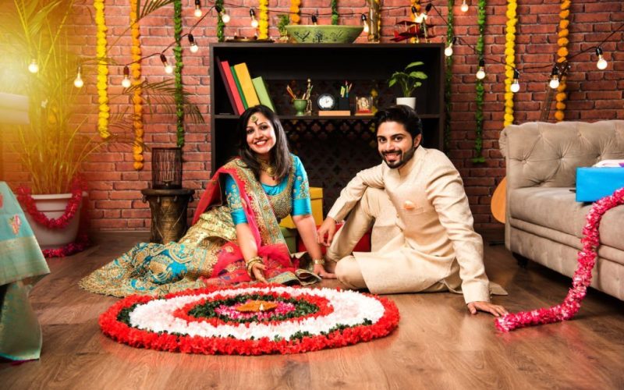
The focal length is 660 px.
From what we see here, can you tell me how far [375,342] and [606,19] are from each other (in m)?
3.97

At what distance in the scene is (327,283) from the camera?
10.8ft

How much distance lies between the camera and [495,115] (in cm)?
515

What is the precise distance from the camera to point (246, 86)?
4.56 meters

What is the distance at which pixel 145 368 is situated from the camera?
6.62ft

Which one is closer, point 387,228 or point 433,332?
point 433,332

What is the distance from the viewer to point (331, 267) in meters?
3.54

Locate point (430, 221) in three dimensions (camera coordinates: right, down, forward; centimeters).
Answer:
(55, 12, 302)

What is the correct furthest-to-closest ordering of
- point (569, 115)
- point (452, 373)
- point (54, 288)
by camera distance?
1. point (569, 115)
2. point (54, 288)
3. point (452, 373)

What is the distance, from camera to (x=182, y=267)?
3.32m

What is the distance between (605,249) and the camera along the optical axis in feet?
9.00

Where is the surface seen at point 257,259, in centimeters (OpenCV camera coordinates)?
(-27, 32, 321)

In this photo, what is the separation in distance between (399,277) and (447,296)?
0.23 meters

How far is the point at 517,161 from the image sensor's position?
12.8ft

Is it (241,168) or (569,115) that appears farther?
(569,115)

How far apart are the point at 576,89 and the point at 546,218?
2168 millimetres

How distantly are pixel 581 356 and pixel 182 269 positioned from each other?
194 centimetres

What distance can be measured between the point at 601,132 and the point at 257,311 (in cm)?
254

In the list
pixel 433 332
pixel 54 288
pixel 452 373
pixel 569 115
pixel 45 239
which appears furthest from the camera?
pixel 569 115

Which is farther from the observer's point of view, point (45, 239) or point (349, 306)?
point (45, 239)

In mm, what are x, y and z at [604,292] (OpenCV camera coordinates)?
(1251, 415, 2799)

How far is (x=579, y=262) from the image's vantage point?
8.88 ft

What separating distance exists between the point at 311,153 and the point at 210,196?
63.6 inches
